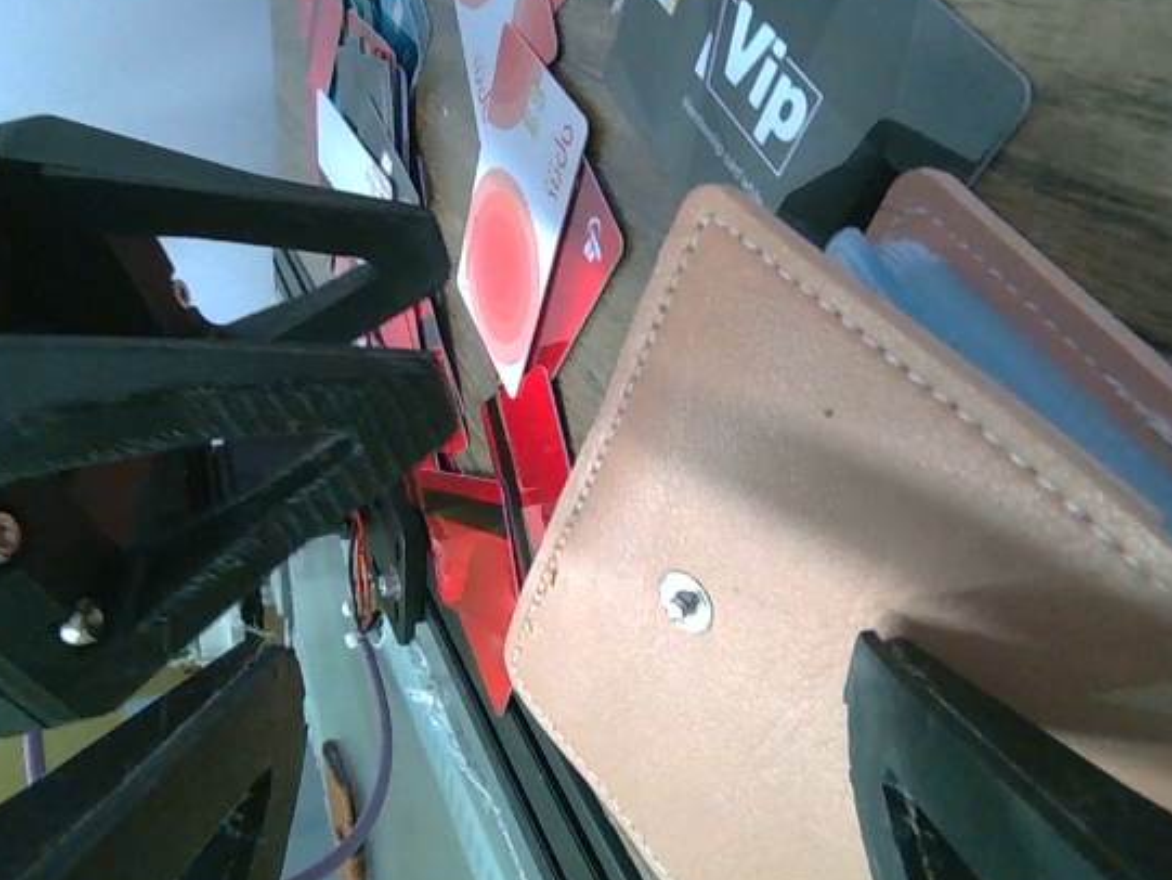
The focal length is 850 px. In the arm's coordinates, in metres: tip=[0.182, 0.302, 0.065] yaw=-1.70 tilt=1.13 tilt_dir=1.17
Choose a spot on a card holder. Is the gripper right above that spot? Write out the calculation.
Card holder: at (798, 480)
Spot straight below the gripper: (764, 639)
Error right in the picture ≈ 0.005 m
Error up in the picture ≈ 0.023 m
Picture right, in the arm's axes = (cos(yaw), sin(yaw)) = (cos(-1.70), sin(-1.70)) = (-0.129, -0.992)
Picture up, in the arm's axes = (-sin(yaw), cos(yaw)) = (0.992, -0.129)
Move = error right × picture right + error up × picture up = 0.005 × (-0.129, -0.992) + 0.023 × (0.992, -0.129) = (0.022, -0.008) m
New position = tip + move = (0.182, 0.302) + (0.022, -0.008) = (0.204, 0.294) m
Distance to move = √(0.022² + (-0.008)²) = 0.023 m
Lined up (within 0.02 m)? 0.023 ≥ 0.02, so no
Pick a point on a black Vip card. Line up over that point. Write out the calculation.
Black Vip card: at (785, 63)
Spot straight below the gripper: (764, 639)
Error right in the picture ≈ -0.031 m (as if seen from straight overhead; perspective puts the point's pixel right of the landing spot)
Error up in the picture ≈ 0.076 m
Picture right, in the arm's axes = (cos(yaw), sin(yaw)) = (cos(-1.70), sin(-1.70)) = (-0.129, -0.992)
Picture up, in the arm's axes = (-sin(yaw), cos(yaw)) = (0.992, -0.129)
Move = error right × picture right + error up × picture up = -0.031 × (-0.129, -0.992) + 0.076 × (0.992, -0.129) = (0.079, 0.021) m
New position = tip + move = (0.182, 0.302) + (0.079, 0.021) = (0.261, 0.323) m
Distance to move = √(0.079² + 0.021²) = 0.082 m
Already lined up (within 0.02 m)? 0.082 ≥ 0.02, so no
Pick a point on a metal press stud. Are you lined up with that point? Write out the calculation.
Metal press stud: at (687, 605)
Spot straight below the gripper: (764, 639)
Error right in the picture ≈ -0.013 m
Error up in the picture ≈ 0.000 m
Picture right, in the arm's axes = (cos(yaw), sin(yaw)) = (cos(-1.70), sin(-1.70)) = (-0.129, -0.992)
Picture up, in the arm's axes = (-sin(yaw), cos(yaw)) = (0.992, -0.129)
Move = error right × picture right + error up × picture up = -0.013 × (-0.129, -0.992) + 0.000 × (0.992, -0.129) = (0.002, 0.013) m
New position = tip + move = (0.182, 0.302) + (0.002, 0.013) = (0.184, 0.315) m
Distance to move = √(0.002² + 0.013²) = 0.013 m
Lined up (within 0.02 m)? 0.013 < 0.02, so yes
